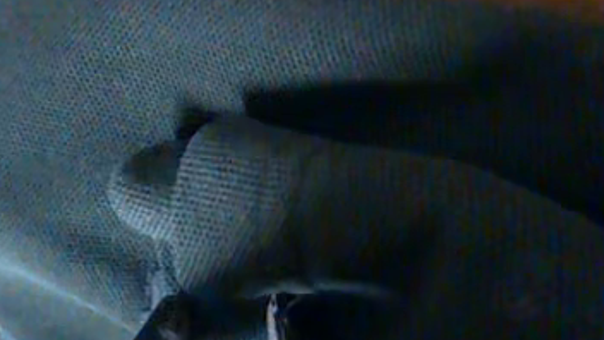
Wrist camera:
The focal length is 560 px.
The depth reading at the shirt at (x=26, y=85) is 0.091 metres.
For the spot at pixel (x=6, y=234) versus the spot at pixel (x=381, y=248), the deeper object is the spot at pixel (x=6, y=234).
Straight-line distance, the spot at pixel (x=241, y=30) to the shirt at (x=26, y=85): 0.042 metres.
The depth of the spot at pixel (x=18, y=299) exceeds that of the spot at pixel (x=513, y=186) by 0.046 metres.
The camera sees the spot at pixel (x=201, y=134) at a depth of 0.078 metres.
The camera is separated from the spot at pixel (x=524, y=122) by 0.069 metres.
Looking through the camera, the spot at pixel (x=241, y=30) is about 0.077 metres away.
